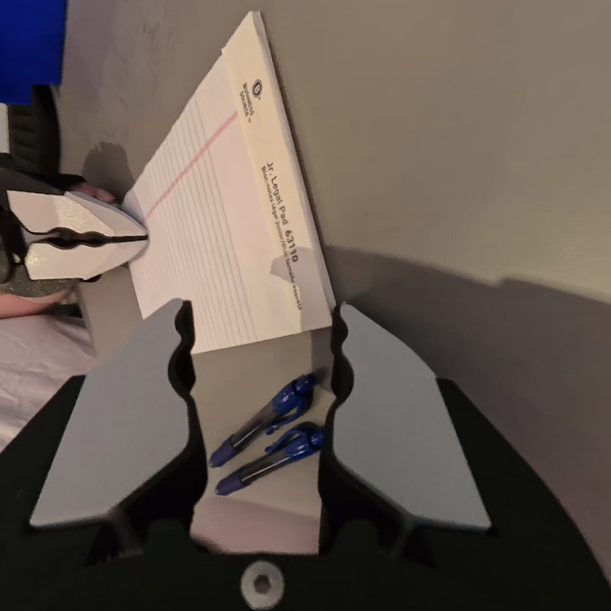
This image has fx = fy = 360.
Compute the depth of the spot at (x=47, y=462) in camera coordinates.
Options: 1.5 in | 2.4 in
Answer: 2.4 in
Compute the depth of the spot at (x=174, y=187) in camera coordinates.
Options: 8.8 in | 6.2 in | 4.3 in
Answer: 8.8 in
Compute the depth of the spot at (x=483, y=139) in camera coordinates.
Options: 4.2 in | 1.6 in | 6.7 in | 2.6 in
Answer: 4.2 in
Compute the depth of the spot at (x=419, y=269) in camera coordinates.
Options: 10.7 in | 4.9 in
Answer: 4.9 in
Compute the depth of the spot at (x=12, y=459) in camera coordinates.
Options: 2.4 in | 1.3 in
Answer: 2.4 in
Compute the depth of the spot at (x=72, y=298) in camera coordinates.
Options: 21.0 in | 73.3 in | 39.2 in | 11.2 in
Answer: 21.0 in
